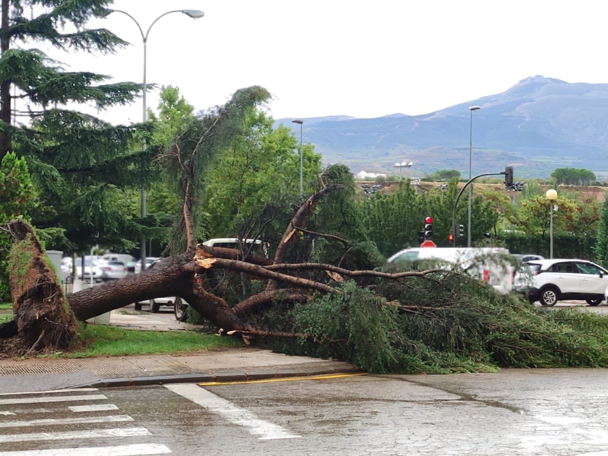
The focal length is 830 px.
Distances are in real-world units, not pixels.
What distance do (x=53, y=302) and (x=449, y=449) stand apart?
752cm

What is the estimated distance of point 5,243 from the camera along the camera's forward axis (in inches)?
849

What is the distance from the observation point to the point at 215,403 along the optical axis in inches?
360

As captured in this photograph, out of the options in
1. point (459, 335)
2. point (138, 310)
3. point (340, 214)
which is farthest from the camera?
point (138, 310)

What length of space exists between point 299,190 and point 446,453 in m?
10.2

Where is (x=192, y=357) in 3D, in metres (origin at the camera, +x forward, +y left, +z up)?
(12.48, 1.67, -1.94)

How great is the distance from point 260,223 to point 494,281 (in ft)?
14.6

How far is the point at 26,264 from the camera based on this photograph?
1258cm

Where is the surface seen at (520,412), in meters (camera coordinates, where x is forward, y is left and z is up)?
(8.67, -2.27, -1.93)

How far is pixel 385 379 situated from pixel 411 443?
4.19 meters

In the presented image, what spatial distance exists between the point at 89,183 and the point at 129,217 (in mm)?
2069

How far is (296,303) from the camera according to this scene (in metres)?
13.4

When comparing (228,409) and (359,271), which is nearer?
(228,409)

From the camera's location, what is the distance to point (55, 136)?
31.9 m

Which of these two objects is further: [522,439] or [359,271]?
[359,271]

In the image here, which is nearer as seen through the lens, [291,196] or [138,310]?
[291,196]

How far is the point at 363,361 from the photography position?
11.8m

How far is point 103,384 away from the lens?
1051cm

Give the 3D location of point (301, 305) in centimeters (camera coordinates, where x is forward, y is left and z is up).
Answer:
(1328, 4, -123)

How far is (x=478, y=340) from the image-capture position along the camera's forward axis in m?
12.7

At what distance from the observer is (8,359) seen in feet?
40.1

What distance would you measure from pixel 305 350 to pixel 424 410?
4.42 metres

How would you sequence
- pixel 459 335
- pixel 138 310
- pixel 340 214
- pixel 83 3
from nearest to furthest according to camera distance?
pixel 459 335 < pixel 340 214 < pixel 138 310 < pixel 83 3
